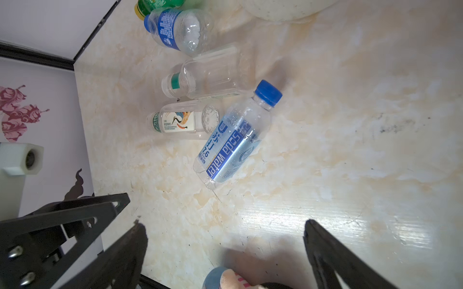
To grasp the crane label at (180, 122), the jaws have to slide left.
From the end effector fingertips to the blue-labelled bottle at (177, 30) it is 26.2 cm.
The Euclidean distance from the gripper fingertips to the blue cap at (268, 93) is 14.3 cm.
